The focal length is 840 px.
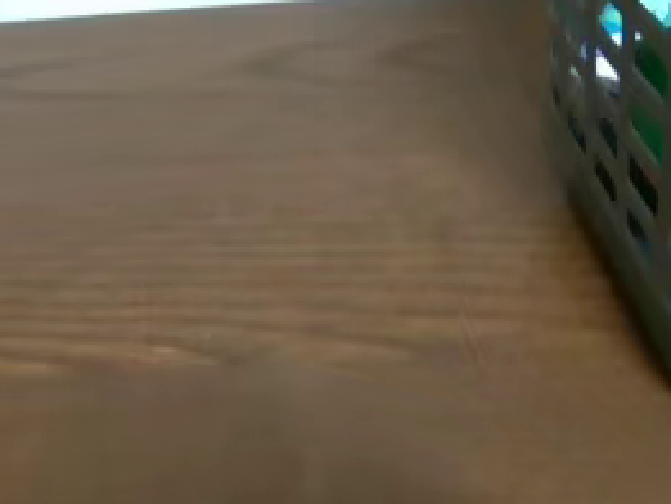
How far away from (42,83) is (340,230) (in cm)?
25.0

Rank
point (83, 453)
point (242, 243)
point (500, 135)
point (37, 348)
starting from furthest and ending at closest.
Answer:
point (500, 135)
point (242, 243)
point (37, 348)
point (83, 453)

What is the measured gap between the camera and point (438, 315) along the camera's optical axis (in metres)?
0.346

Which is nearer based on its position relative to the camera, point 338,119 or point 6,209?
point 6,209

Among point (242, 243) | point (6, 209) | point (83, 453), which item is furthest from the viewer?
point (6, 209)

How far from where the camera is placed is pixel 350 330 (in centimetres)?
34.2

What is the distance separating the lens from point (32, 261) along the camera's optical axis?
38.6cm

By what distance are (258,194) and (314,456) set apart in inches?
6.28

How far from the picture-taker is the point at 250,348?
33.7cm

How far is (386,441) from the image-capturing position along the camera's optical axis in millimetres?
300

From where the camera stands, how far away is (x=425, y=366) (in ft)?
1.069

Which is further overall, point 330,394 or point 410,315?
point 410,315

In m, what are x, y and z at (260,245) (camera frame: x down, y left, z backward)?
(-0.003, 0.035, -0.387)

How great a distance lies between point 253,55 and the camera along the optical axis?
0.535m

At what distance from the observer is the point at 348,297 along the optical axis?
0.358 m

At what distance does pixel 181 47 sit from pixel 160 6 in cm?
7.2

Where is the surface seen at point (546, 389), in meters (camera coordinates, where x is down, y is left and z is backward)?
(0.050, -0.077, -0.314)

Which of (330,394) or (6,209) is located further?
(6,209)

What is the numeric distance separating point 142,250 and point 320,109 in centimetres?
14.6

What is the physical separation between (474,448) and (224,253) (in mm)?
147

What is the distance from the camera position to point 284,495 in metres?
0.286

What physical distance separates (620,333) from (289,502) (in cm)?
14.5

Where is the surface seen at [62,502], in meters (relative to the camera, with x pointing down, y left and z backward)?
(0.084, 0.092, -0.286)
